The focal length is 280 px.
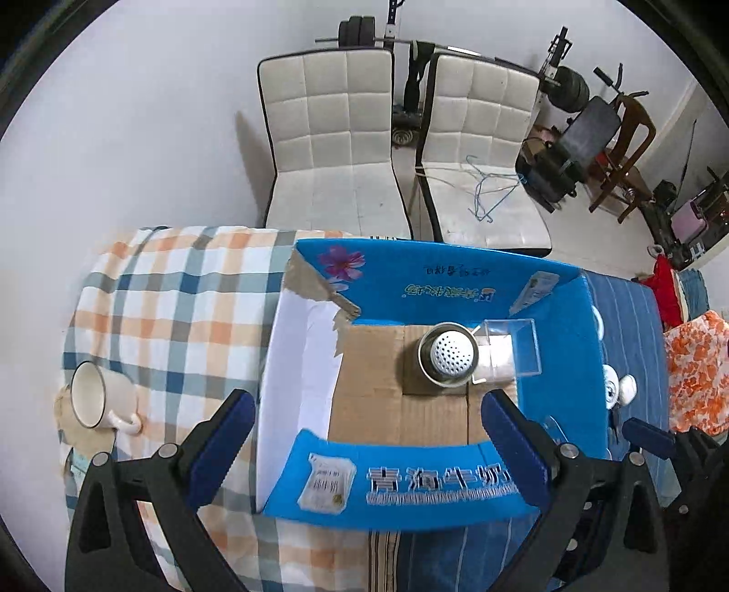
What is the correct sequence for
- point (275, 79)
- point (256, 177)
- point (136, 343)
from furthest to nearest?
point (256, 177), point (275, 79), point (136, 343)

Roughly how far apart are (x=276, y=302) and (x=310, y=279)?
9.3cm

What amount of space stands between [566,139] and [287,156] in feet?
4.978

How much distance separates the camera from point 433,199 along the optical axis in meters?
0.783

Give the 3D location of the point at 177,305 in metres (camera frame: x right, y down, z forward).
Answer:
(-0.262, -0.006, 0.327)

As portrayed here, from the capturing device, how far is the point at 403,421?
29.4cm

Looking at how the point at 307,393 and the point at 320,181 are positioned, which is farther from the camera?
the point at 320,181

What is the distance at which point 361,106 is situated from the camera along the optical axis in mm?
665

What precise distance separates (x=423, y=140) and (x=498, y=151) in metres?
0.288

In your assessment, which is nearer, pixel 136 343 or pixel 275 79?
pixel 136 343

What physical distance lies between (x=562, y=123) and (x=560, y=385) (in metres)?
2.271

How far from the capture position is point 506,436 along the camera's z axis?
84mm

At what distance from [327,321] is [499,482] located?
24.7cm

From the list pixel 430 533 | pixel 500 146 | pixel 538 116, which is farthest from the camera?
pixel 538 116

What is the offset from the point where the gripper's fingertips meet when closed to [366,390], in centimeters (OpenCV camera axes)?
(0.1, 5.5, 17.5)

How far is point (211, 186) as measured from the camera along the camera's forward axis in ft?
2.251

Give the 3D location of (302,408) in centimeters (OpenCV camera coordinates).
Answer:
(-6.5, 10.1, 27.1)

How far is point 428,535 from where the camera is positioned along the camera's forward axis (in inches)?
9.61

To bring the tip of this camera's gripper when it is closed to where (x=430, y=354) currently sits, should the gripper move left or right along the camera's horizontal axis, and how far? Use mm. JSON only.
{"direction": "right", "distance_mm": 64}

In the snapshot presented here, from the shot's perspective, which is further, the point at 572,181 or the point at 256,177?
the point at 572,181

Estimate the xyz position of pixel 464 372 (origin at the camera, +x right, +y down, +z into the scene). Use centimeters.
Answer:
(9.9, 6.3, 26.5)

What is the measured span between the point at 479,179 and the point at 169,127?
937 millimetres

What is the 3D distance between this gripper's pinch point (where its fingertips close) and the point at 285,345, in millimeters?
130

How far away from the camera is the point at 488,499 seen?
19.0 centimetres

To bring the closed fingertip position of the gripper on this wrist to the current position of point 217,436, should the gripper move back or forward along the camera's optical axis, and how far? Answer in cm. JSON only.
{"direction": "back", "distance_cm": 5.3}

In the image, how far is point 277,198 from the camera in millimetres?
793

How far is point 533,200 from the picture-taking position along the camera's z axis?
1.370 meters
